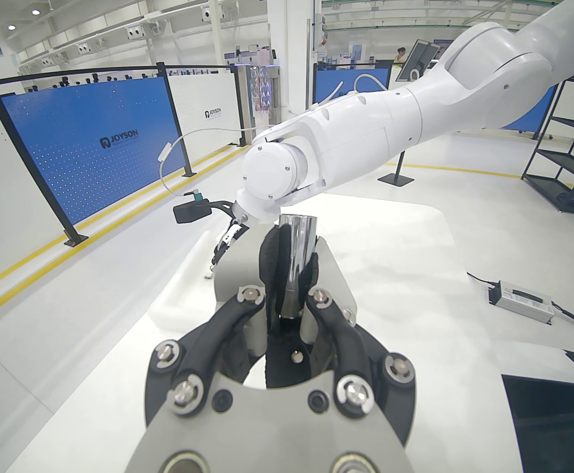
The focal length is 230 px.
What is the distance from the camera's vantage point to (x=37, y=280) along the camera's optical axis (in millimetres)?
1348

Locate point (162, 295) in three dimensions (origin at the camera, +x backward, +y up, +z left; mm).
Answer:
(-393, -107, 227)

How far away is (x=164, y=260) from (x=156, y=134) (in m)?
1.572

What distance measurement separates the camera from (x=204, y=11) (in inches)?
173.86

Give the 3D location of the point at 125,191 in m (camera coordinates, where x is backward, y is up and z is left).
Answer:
(-2.081, 0.438, 1.572)

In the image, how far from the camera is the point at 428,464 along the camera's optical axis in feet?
0.784

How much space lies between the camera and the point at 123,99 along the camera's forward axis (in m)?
1.875

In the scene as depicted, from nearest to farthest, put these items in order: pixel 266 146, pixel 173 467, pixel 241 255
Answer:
pixel 173 467 < pixel 241 255 < pixel 266 146

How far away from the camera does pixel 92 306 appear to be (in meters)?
1.162

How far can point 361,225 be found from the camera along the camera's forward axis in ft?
2.126

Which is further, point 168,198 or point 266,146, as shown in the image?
point 168,198

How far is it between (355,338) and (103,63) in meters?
7.419

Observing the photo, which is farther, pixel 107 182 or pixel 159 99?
pixel 159 99

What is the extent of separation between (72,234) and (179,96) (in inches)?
72.01

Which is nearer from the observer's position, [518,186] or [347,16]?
[518,186]

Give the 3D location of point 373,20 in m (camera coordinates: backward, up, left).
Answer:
(-4.622, 4.530, -1.825)

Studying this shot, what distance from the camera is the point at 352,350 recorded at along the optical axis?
7.1 centimetres

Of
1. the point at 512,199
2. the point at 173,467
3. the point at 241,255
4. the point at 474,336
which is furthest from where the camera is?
the point at 512,199

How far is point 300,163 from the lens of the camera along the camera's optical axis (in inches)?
12.16

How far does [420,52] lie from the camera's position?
1.807 metres

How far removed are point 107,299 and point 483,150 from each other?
470.3 cm

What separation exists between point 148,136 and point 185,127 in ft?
1.946

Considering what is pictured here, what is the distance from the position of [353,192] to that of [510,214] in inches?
52.20
